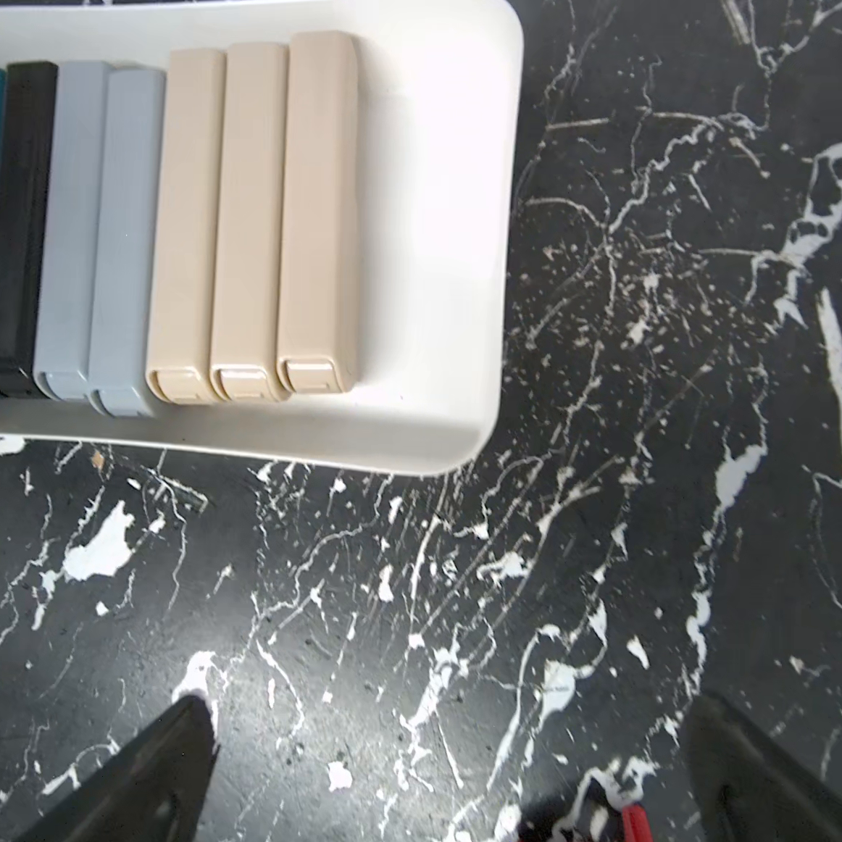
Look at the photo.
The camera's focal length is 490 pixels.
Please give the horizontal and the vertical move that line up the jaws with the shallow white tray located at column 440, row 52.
left 1.0 cm, up 13.6 cm

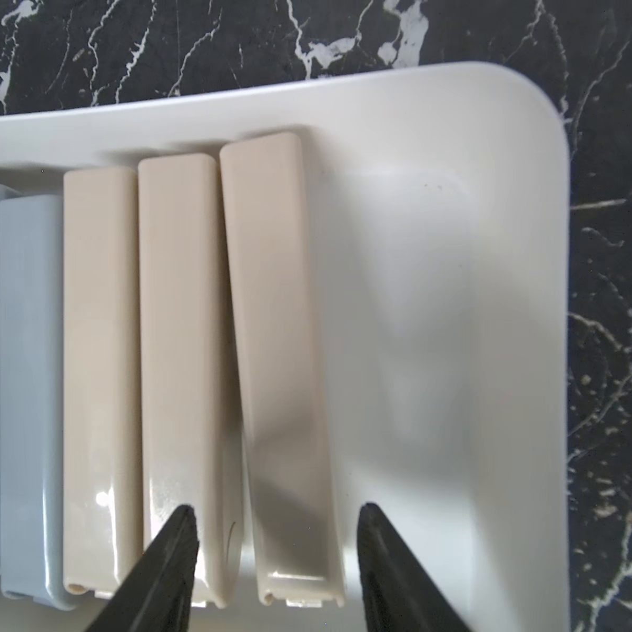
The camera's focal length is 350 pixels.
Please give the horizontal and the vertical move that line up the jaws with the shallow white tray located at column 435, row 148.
right 5.5 cm, up 8.2 cm

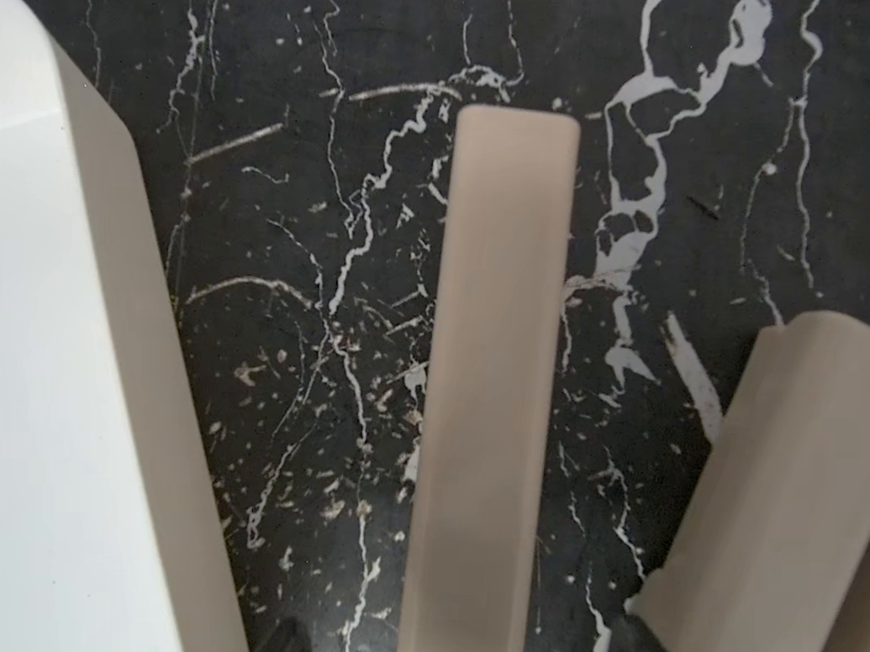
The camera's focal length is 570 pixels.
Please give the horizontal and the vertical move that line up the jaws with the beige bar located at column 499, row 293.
right 0.6 cm, up 3.9 cm

